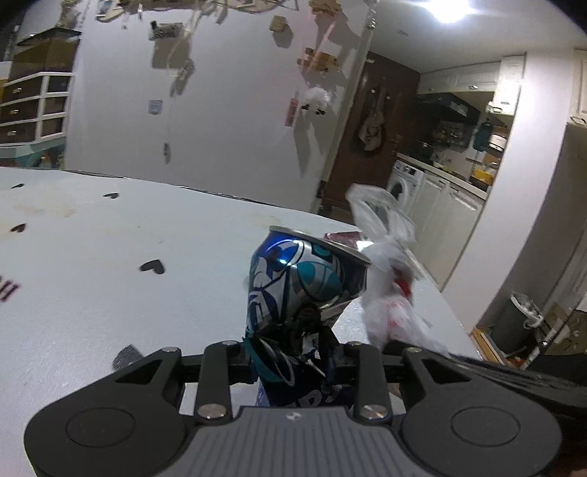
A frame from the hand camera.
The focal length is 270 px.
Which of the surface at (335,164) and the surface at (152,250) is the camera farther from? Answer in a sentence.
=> The farther one is the surface at (335,164).
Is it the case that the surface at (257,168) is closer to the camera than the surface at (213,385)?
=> no
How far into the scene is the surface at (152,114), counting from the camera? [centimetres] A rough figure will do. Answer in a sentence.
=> That's 80 centimetres.
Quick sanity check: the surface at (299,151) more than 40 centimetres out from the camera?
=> yes
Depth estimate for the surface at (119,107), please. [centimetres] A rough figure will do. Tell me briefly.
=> About 76 centimetres from the camera.
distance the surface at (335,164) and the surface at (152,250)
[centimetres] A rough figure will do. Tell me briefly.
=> 290 centimetres
